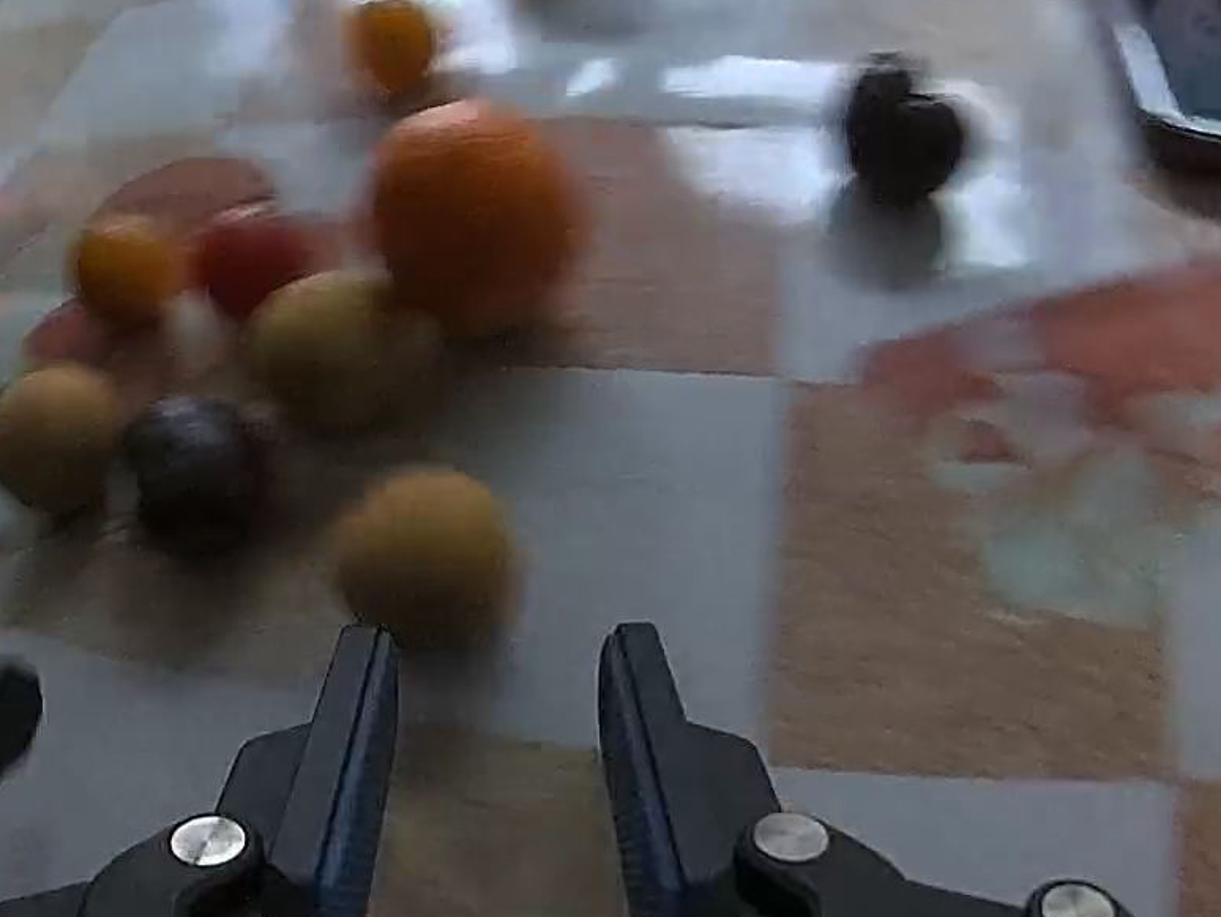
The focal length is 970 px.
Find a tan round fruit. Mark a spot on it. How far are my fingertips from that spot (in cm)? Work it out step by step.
Where the fingertips would meet: at (498, 682), depth: about 12.9 cm
Tan round fruit: at (426, 556), depth: about 12.9 cm
Forward = object depth - fingertip depth = 12.9 - 12.9 = 0.0 cm
Right of the fingertips: about -1.0 cm
Down from the fingertips: about -1.8 cm
Total distance = sqrt(forward^2 + right^2 + down^2) = sqrt(0.0^2 + (-1.0)^2 + (-1.8)^2) = 2.1 cm
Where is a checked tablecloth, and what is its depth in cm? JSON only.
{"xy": [975, 472], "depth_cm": 13.8}
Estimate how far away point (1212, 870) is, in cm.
9.8
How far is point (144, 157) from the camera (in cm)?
22.0
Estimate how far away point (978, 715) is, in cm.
11.9
